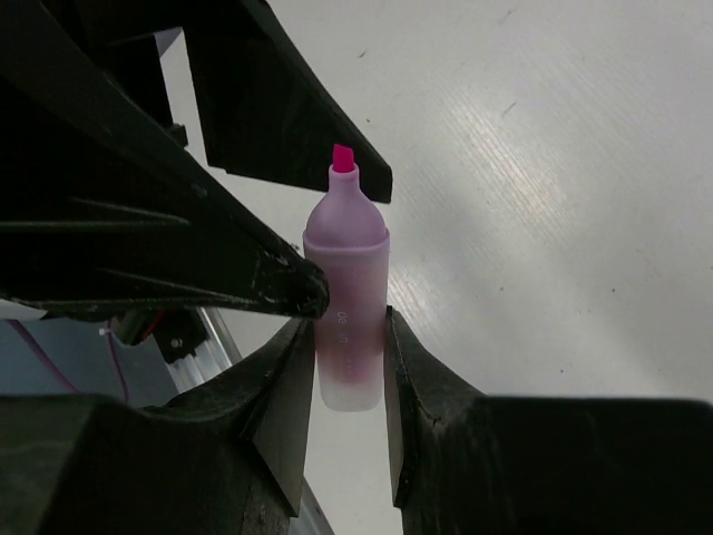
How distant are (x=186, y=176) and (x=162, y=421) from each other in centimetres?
6.4

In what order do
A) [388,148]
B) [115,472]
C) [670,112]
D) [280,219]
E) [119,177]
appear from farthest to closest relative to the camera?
[280,219], [388,148], [670,112], [119,177], [115,472]

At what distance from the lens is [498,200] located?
39.4 cm

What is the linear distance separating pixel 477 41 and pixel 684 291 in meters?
0.28

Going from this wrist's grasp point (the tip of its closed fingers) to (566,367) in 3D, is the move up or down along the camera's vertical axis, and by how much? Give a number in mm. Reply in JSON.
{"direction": "down", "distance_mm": 67}

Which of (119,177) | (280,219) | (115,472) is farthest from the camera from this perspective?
(280,219)

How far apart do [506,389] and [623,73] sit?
11.16 inches

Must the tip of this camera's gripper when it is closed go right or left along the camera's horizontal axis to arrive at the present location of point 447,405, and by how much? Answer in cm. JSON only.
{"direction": "right", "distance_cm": 1.9}

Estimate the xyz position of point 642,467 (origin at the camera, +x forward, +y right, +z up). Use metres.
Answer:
(0.031, 0.020, -0.015)

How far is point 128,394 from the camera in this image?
0.57 m

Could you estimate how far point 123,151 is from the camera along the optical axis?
9.0cm

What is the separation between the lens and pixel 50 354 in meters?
0.64

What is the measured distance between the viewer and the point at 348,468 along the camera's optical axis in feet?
1.45

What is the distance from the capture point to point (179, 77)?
0.56 metres

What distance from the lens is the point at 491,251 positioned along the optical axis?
0.39 m

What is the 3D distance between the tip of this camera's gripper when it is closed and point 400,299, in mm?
282

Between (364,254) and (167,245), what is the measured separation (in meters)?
0.05

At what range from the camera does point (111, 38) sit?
0.12m

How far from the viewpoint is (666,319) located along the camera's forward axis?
33.7 centimetres

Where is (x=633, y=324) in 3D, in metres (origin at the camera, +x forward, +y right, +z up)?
(0.346, 0.214, -0.048)

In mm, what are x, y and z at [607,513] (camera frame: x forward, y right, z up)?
(30, 17, -17)

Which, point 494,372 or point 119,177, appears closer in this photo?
point 119,177

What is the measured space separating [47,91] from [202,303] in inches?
2.22

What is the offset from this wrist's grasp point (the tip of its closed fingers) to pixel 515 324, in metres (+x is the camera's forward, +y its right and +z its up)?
(0.234, 0.137, -0.034)

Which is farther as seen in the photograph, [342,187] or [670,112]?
[670,112]

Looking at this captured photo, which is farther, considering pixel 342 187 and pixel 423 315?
pixel 423 315

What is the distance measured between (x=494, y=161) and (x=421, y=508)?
37.3 cm
